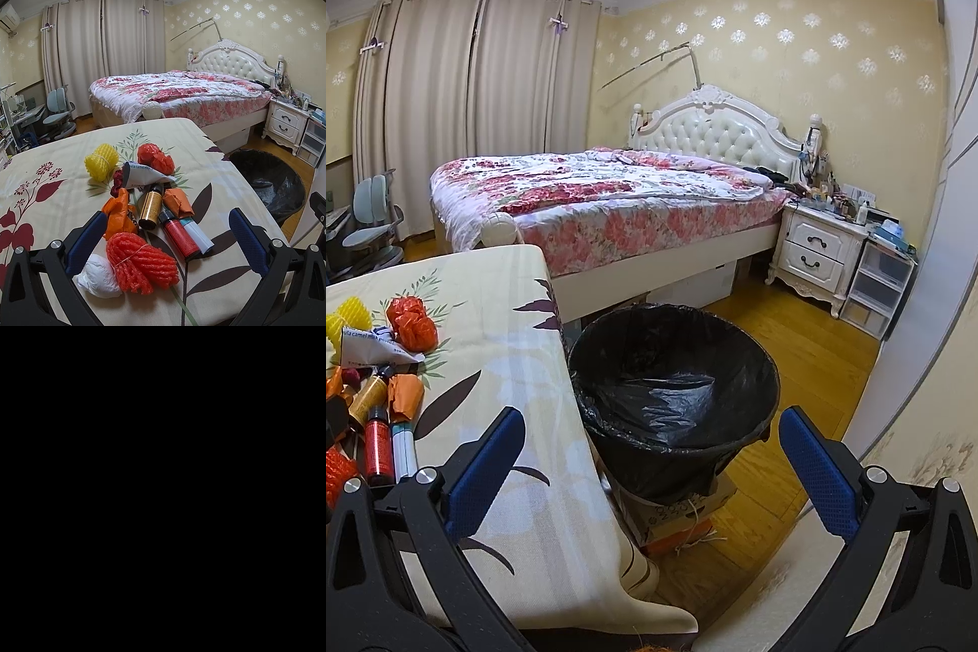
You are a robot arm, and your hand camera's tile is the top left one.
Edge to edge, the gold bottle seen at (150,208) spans 2.5 cm.
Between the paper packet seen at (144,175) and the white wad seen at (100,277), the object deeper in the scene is the paper packet.
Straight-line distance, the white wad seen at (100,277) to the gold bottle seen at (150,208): 11.0 cm.
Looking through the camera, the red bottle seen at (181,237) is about 16.4 cm away.
